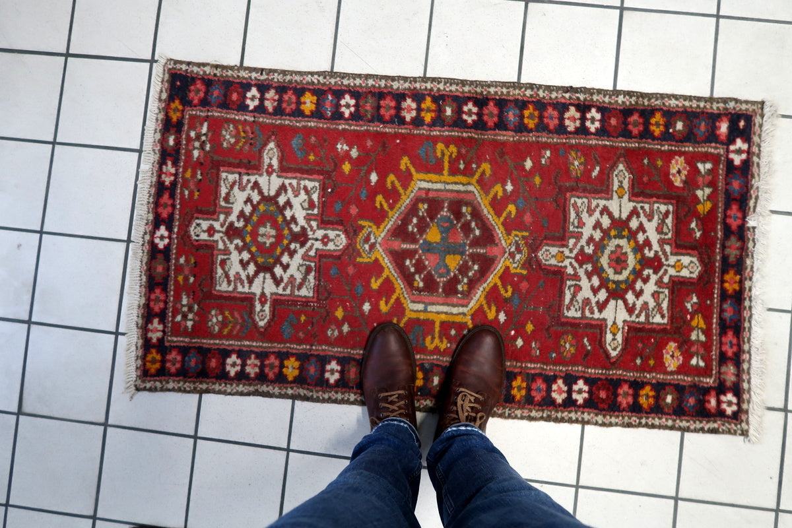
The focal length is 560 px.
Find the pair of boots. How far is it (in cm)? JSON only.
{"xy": [457, 388], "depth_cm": 113.6}
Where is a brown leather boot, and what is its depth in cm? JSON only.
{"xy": [472, 380], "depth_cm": 113.3}
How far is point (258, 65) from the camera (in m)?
1.198
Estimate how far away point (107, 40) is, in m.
1.213
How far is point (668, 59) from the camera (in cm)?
116.9
